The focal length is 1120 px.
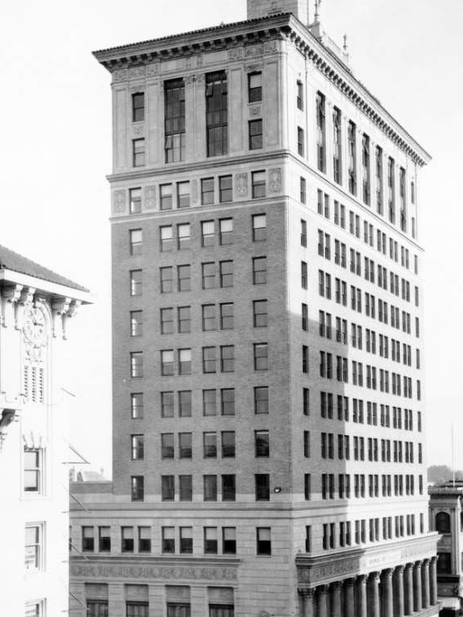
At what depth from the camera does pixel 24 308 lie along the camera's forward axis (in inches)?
1915

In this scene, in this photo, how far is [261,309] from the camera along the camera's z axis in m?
74.4

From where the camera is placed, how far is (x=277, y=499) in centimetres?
7190

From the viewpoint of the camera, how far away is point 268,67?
75638 millimetres

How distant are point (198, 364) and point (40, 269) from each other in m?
26.3

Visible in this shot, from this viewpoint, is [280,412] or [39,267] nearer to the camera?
[39,267]

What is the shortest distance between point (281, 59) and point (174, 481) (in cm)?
2910

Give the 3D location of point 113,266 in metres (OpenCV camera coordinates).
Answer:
(-8.22, -2.94, 79.03)

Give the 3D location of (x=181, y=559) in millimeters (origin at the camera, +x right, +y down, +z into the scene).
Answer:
(-3252, 16251, 73397)

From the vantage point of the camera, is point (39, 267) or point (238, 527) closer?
point (39, 267)

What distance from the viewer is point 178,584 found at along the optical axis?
73501mm

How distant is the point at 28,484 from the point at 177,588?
93.0 feet

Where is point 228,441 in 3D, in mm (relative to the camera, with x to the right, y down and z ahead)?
(-179, 8726, 74161)

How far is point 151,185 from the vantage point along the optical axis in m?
78.5

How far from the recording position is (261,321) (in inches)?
2924

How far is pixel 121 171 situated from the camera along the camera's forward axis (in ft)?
261

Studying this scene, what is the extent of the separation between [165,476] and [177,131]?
77.7 feet

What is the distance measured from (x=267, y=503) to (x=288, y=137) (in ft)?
79.2

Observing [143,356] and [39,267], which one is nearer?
[39,267]

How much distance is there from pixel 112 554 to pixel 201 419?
10.8 m

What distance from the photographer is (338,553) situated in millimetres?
75617
